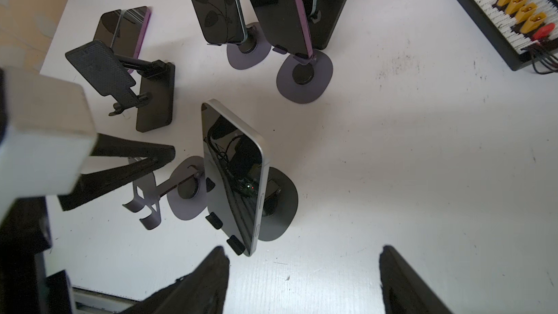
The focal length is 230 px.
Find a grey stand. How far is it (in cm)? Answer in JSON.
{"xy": [303, 80], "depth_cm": 33.3}
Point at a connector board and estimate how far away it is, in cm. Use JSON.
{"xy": [510, 11], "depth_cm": 26.3}
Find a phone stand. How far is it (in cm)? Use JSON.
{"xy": [247, 54], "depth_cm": 38.5}
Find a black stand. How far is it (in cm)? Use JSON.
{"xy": [102, 66], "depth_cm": 32.8}
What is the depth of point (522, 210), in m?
0.22
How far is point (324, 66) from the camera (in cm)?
33.3
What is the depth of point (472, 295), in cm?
21.7
